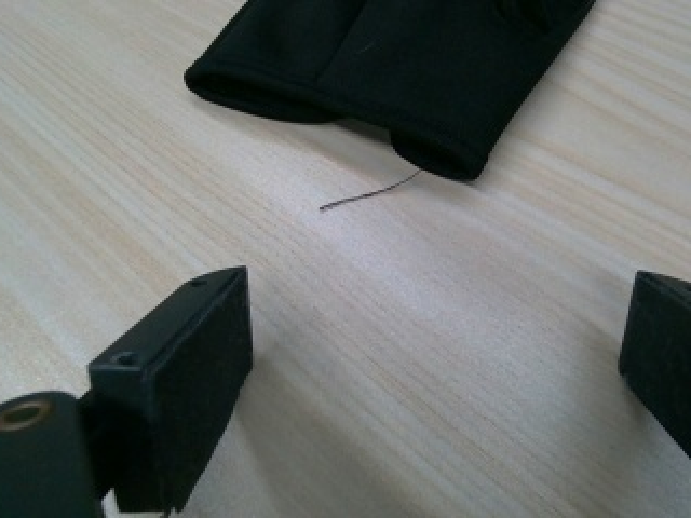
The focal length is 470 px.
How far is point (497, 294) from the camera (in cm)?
11.1
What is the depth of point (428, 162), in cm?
12.9
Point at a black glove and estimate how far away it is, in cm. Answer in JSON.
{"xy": [409, 65], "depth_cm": 13.0}
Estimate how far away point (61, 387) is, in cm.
10.0
